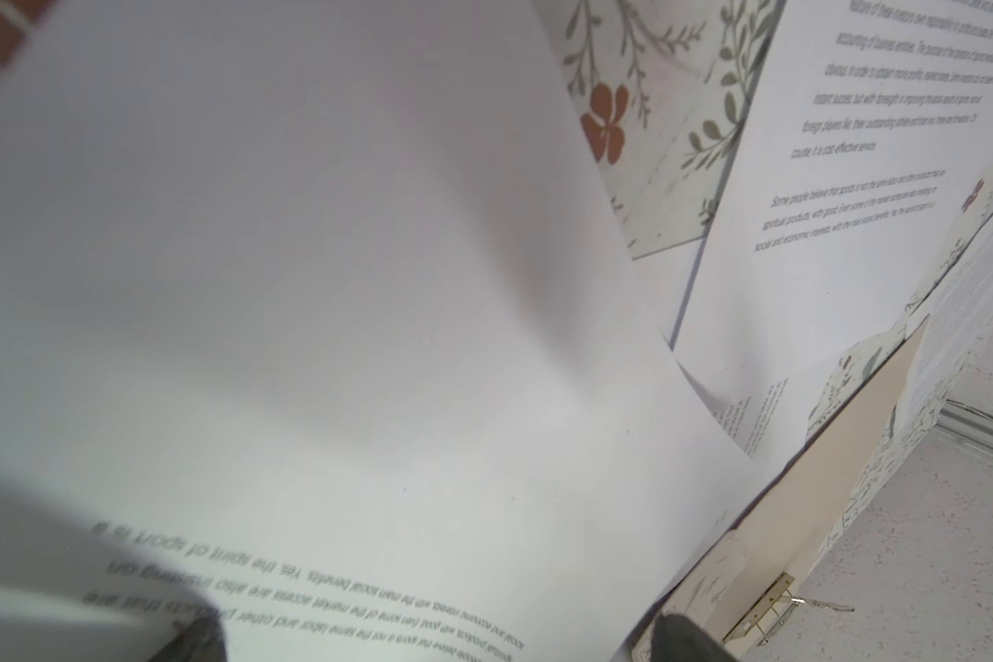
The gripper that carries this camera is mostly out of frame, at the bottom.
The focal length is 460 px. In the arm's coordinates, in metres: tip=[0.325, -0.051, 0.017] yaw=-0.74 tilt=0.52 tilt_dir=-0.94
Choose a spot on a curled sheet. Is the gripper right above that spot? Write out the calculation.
Curled sheet: at (322, 331)
Spot straight below the gripper: (401, 569)
Gap right in the picture ≈ -0.010 m
Gap up in the picture ≈ 0.061 m
Picture right, in the arm's axes = (cos(yaw), sin(yaw)) = (cos(-0.74), sin(-0.74)) = (0.738, -0.674)
Picture up, in the arm's axes = (-sin(yaw), cos(yaw)) = (0.674, 0.738)
Move = gap right · picture right + gap up · picture up = -0.010 · (0.738, -0.674) + 0.061 · (0.674, 0.738) = (0.034, 0.052) m
Goal = tip + move = (0.325, -0.051) + (0.034, 0.052) = (0.359, 0.001) m
Distance to move = √(0.034² + 0.052²) = 0.062 m
Lined up (within 0.02 m)? 0.062 ≥ 0.02, so no
